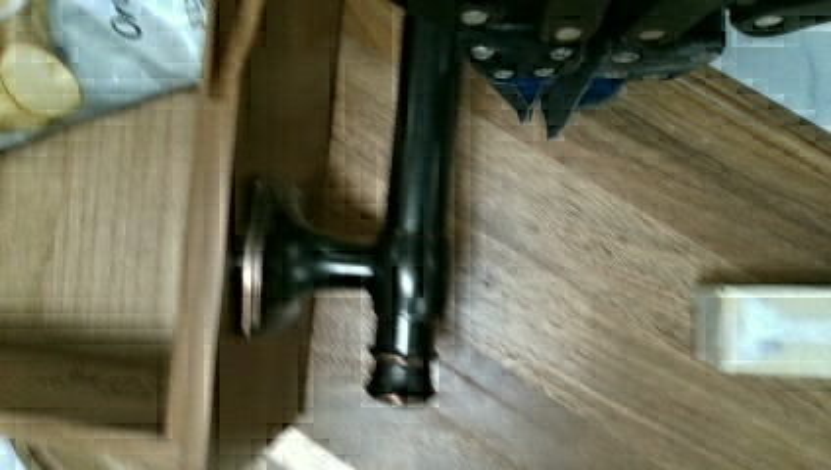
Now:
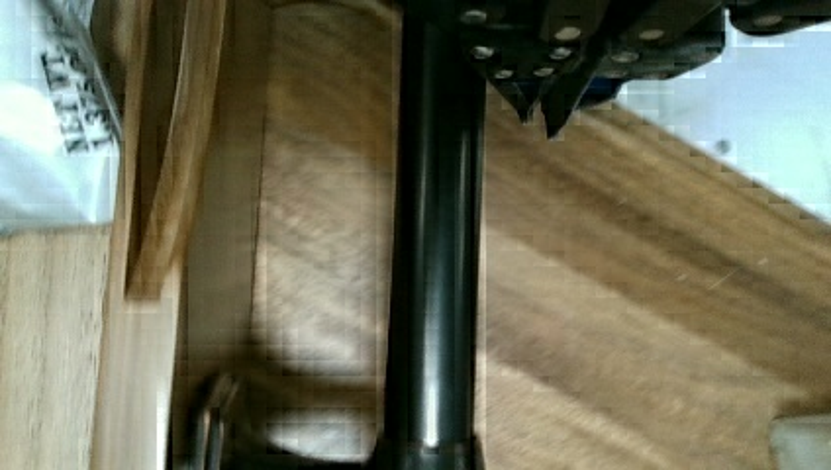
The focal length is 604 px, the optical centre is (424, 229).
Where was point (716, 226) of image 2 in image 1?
[663, 108]
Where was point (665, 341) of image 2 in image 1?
[602, 206]
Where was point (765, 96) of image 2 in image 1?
out of view
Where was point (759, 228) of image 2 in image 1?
[707, 111]
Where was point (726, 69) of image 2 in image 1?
out of view
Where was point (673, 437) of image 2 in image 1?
[600, 285]
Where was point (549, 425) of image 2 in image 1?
[493, 264]
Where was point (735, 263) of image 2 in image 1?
[679, 142]
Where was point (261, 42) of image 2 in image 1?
out of view
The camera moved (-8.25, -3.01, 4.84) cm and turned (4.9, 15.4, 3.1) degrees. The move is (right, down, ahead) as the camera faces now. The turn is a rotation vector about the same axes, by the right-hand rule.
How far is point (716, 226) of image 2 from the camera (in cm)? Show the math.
Same point in image 1: (663, 108)
Lens distortion: small
With the camera's turn undone = (663, 108) rotated by (-4.9, -15.4, -3.1) degrees = (483, 160)
Parallax in x = 483 - 716 = -233 px
Pixels from centre = 483 - 424 = 59 px
Depth = (focal length * move right - pixels from centre * move ahead) / parallax = (604 * (-8.25) - 59 * 4.84) / (-233) = (-4983 - 285.56) / (-233) = -5268.56 / (-233) = 22.6 cm
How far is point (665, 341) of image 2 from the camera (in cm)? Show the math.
Same point in image 1: (602, 206)
Lens distortion: small
With the camera's turn undone = (602, 206) rotated by (-4.9, -15.4, -3.1) degrees = (435, 253)
Parallax in x = 435 - 665 = -230 px
Pixels from centre = 435 - 424 = 11 px
Depth = (focal length * move right - pixels from centre * move ahead) / parallax = (604 * (-8.25) - 11 * 4.84) / (-230) = (-4983 - 53.24) / (-230) = -5036.24 / (-230) = 21.9 cm
